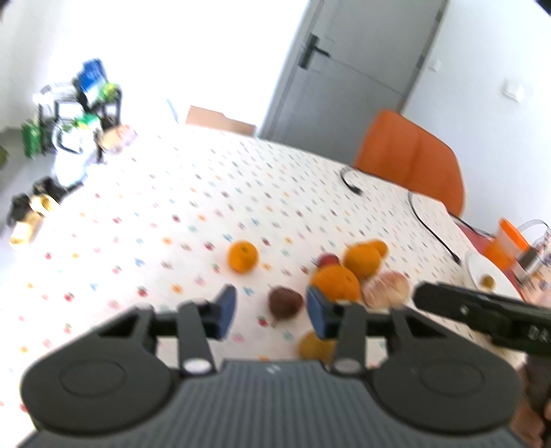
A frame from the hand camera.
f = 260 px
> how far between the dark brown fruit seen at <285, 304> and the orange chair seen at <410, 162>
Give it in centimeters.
approx. 75.6 cm
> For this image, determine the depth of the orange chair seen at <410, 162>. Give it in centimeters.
approx. 73.4 cm
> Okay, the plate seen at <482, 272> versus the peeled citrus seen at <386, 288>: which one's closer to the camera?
the peeled citrus
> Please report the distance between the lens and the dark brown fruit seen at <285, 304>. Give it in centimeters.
approx. 17.9 cm
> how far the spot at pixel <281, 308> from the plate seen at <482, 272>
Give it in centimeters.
approx. 39.3 cm
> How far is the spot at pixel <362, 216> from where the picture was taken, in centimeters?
approx. 36.0 cm
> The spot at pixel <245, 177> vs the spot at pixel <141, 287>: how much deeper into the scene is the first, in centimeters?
approx. 17.2 cm
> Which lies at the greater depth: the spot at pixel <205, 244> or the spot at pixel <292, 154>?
the spot at pixel <292, 154>
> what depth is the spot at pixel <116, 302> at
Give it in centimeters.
approx. 14.7 cm
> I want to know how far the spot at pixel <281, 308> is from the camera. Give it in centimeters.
approx. 17.9 cm
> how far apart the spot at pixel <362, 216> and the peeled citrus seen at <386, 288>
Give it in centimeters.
approx. 15.3 cm
